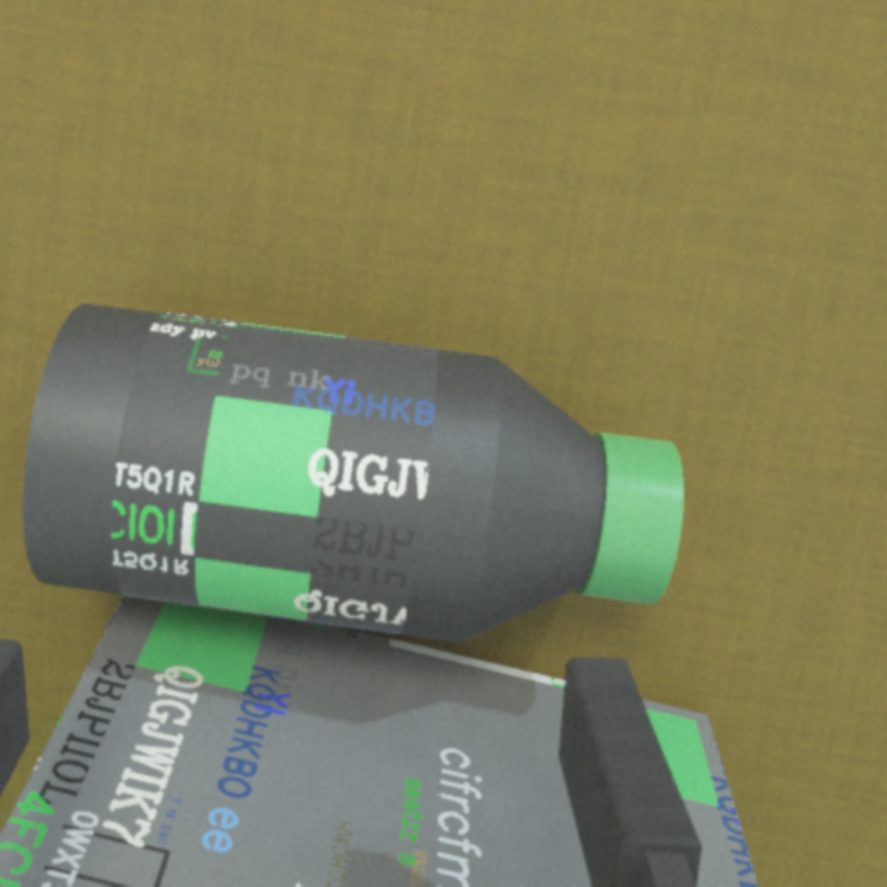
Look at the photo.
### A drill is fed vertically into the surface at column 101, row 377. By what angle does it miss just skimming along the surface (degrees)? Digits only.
53

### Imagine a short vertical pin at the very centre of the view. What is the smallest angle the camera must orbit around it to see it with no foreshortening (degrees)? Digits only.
80

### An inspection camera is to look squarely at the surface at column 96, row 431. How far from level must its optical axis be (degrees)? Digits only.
74

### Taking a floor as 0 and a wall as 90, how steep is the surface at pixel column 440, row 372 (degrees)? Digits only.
64

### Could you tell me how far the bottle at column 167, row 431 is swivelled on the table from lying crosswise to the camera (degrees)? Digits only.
8

